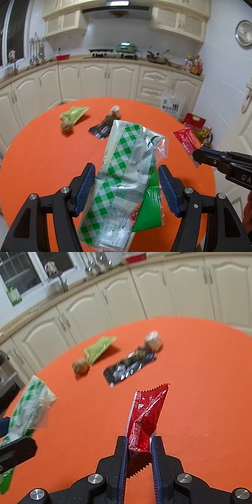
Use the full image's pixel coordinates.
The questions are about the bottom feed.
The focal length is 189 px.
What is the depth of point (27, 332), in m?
1.128
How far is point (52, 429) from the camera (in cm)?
27.7
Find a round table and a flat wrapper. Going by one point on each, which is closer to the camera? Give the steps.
Round table: at (231, 412), depth ≈ 20.0 cm
Flat wrapper: at (130, 368), depth ≈ 32.2 cm
Compare the depths: 20.0 < 32.2
Closer: round table
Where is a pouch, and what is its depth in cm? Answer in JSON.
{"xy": [99, 349], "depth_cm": 38.8}
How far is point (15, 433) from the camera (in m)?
0.156
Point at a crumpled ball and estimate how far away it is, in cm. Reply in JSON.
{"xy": [153, 341], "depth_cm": 32.8}
